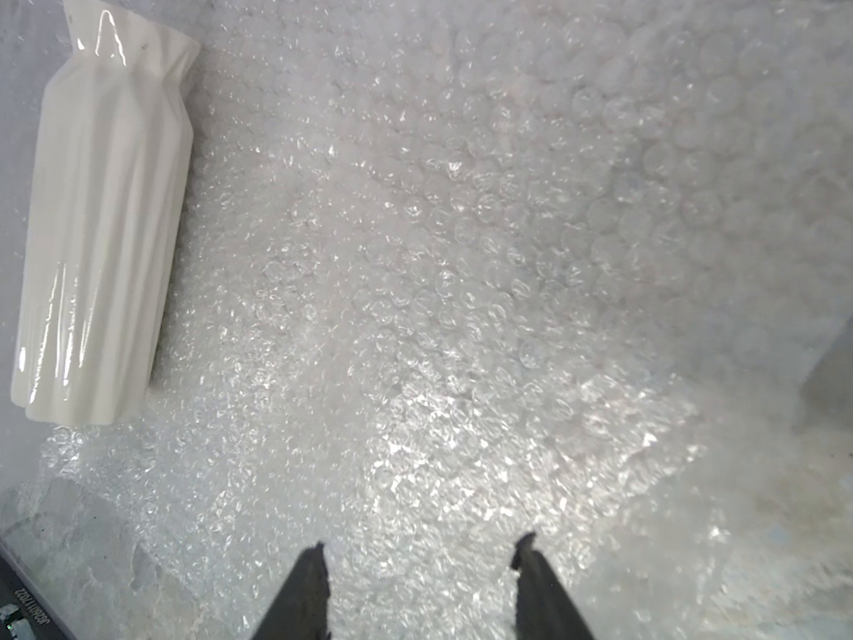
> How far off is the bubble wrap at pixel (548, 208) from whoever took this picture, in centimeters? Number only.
16.8
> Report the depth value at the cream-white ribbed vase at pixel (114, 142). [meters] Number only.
0.223
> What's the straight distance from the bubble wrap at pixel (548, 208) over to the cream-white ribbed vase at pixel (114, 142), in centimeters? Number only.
19.8
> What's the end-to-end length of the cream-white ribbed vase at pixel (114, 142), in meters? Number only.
0.188
